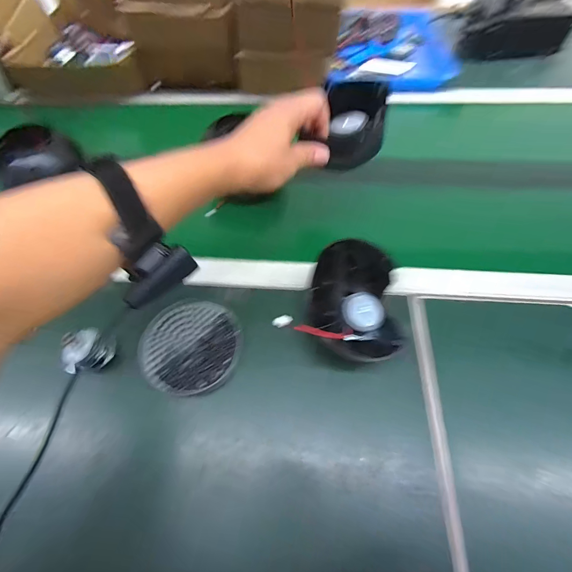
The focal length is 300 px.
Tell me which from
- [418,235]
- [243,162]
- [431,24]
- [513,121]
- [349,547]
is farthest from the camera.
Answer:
[418,235]

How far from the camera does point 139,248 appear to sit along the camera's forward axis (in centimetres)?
22.1

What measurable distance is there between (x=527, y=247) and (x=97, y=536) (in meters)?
1.09

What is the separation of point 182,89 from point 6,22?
0.34m

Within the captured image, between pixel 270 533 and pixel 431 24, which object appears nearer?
pixel 270 533

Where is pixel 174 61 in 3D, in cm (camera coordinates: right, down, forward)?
(-23.0, -45.2, 61.4)

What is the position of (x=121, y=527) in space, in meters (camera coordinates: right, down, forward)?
(-0.242, 0.352, 0.398)

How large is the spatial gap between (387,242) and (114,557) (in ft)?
3.58

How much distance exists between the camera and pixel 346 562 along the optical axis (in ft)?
1.47

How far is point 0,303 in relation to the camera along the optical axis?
16.3 cm

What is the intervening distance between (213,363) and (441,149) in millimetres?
959

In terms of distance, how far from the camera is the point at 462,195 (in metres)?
0.95

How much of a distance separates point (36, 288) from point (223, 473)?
0.46 meters

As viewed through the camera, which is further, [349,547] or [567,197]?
[567,197]

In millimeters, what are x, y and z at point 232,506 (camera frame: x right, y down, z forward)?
(-93, 376, 484)

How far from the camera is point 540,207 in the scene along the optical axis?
2.665 ft

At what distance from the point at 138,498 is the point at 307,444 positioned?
28.5 centimetres

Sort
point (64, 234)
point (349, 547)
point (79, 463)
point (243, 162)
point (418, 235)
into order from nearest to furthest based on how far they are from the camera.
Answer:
point (64, 234)
point (243, 162)
point (79, 463)
point (349, 547)
point (418, 235)

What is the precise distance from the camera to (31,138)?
41.5 cm

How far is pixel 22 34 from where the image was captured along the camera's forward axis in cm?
59.5

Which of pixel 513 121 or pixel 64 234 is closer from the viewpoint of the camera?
pixel 64 234

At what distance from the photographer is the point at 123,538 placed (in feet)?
1.30

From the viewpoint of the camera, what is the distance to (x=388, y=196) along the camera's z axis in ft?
3.56
